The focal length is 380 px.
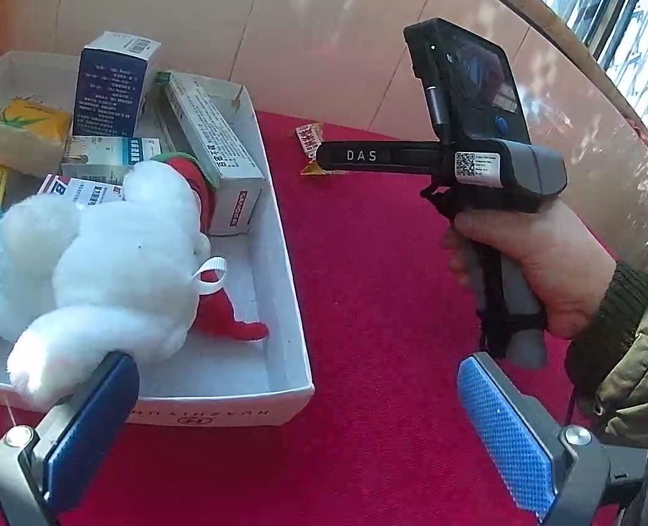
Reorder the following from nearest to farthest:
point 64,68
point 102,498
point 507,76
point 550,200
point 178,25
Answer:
1. point 102,498
2. point 550,200
3. point 507,76
4. point 64,68
5. point 178,25

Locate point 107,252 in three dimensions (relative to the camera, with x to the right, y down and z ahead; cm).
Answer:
(-7.3, -0.3, 11.5)

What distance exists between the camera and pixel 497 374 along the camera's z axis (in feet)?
0.314

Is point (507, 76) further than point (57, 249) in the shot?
Yes

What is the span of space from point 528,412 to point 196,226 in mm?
138

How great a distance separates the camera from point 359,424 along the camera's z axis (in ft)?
0.596

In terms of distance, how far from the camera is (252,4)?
1.044 feet

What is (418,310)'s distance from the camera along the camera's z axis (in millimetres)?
262

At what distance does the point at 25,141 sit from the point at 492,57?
0.982 ft

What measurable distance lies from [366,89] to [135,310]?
0.416 m

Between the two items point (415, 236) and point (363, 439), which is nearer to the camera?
point (363, 439)

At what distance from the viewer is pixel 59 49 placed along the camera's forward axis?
0.879 feet

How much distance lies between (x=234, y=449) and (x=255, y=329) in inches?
2.36

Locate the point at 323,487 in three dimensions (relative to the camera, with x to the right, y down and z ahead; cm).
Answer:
(0.1, 10.1, 15.1)

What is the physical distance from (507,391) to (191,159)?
190mm

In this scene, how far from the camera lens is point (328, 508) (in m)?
0.144

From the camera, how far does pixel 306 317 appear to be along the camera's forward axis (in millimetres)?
220

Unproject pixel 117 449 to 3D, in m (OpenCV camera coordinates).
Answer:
(-0.082, 0.078, 0.126)

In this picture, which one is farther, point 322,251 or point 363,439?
point 322,251

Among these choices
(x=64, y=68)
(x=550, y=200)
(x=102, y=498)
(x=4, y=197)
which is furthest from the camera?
(x=64, y=68)

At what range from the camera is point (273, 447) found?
0.157 metres

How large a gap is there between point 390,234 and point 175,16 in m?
0.296

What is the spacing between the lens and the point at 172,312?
12.6cm
